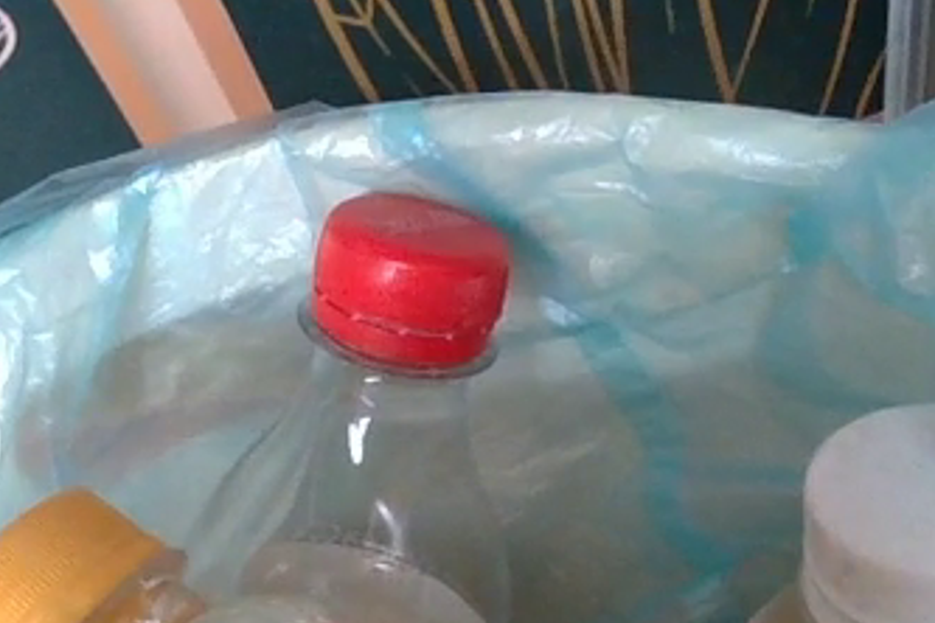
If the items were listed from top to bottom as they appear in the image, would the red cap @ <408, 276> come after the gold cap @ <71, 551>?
no
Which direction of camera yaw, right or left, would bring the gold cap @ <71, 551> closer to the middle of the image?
left
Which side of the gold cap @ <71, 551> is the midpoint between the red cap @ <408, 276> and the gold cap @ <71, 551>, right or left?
right
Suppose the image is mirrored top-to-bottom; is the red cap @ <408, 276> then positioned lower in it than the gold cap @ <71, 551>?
yes
